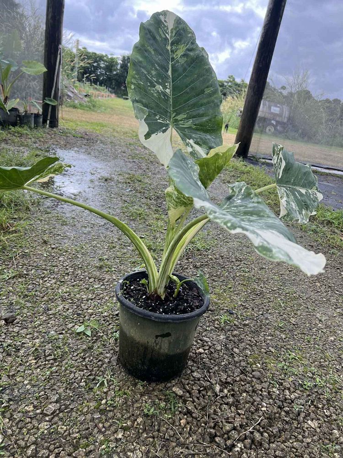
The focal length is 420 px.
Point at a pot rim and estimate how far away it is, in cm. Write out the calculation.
Position in the image: (160, 315)
Edge pixels: (116, 295), (206, 309)
Size in the image = sqrt((206 - 116)^2 + (309 - 295)^2) = 91 px
True size ≈ 24.8 cm
Distance = focal length * true size / size in the image = 420 * 24.8 / 91 = 114.5 cm
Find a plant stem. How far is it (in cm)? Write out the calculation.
Position in the image: (120, 226)
Edge pixels: (23, 186), (156, 268)
Size in the image = sqrt((156 - 23)^2 + (268 - 186)^2) = 156 px
True size ≈ 45.0 cm
Distance = focal length * true size / size in the image = 420 * 45.0 / 156 = 121.2 cm
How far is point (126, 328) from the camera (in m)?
1.200
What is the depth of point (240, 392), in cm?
126.0
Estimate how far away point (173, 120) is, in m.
1.232
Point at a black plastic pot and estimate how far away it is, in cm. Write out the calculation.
Position in the image: (155, 336)
Edge pixels: (144, 270), (159, 380)
Size in the image = sqrt((159 - 144)^2 + (380 - 270)^2) = 111 px
True size ≈ 31.7 cm
Distance = focal length * true size / size in the image = 420 * 31.7 / 111 = 119.9 cm
